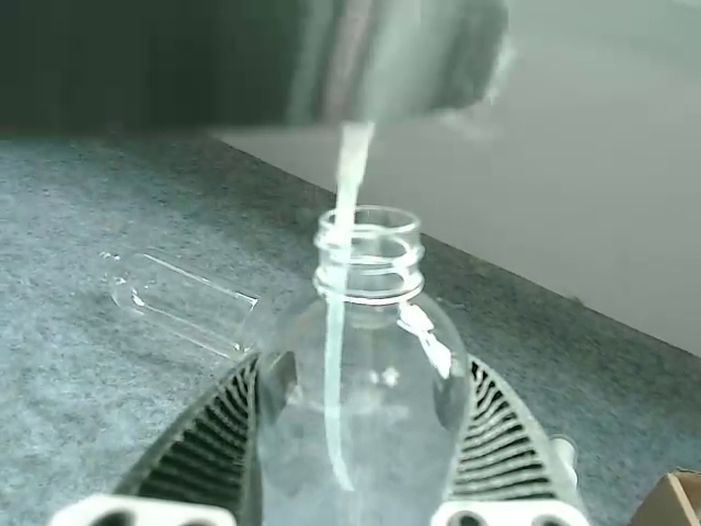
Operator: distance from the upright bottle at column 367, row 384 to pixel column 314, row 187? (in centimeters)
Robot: Looks like 45.4 cm.
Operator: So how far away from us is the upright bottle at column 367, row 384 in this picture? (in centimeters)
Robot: Depth: 9.8 cm.
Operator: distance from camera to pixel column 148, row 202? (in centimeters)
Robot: Roughly 43.1 cm.
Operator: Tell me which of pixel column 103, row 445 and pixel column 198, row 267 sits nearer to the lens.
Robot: Pretty sure it's pixel column 103, row 445.
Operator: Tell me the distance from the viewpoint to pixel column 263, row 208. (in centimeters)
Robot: Looks like 46.7 cm.
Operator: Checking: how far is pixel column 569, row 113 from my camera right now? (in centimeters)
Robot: Roughly 40.0 cm from the viewpoint.
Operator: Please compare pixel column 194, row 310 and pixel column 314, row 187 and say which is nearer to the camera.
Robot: That would be pixel column 194, row 310.
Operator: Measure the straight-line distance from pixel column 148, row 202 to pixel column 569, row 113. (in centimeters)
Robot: Best guess: 36.1 cm.
